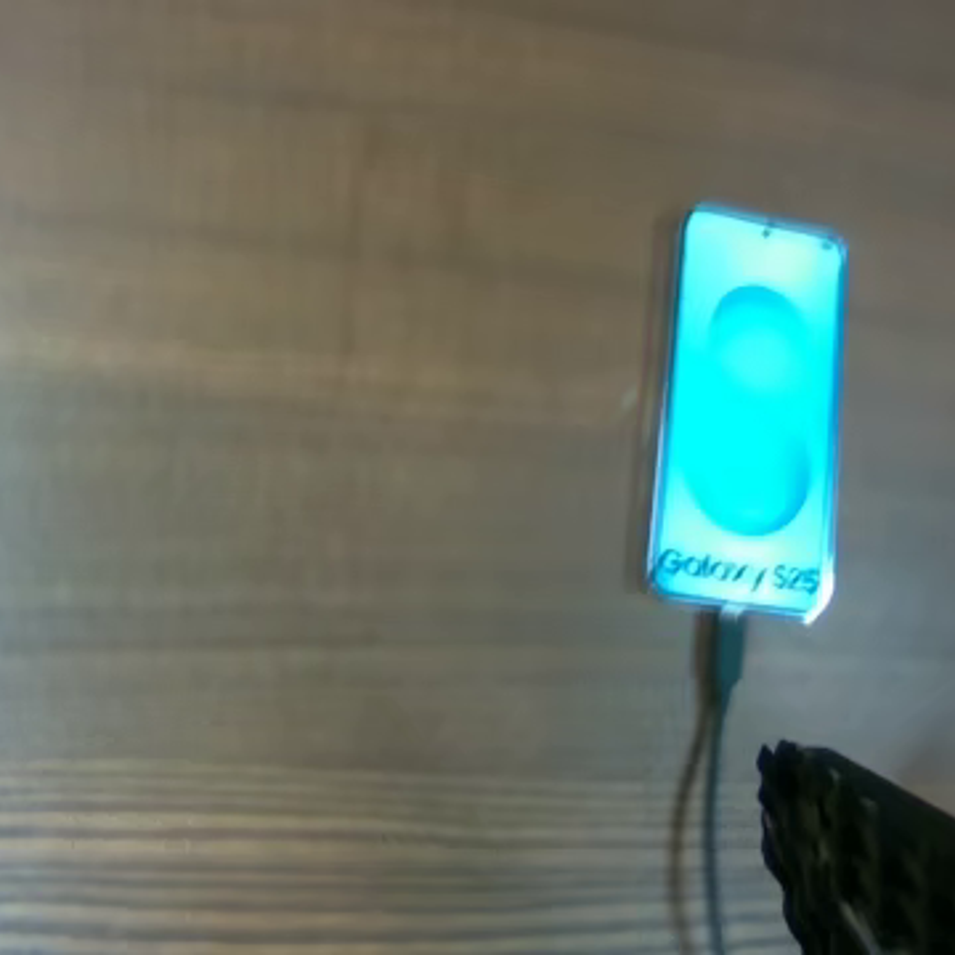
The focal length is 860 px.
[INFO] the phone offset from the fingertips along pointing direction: 21.3cm
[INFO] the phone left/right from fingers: 13.3cm to the right
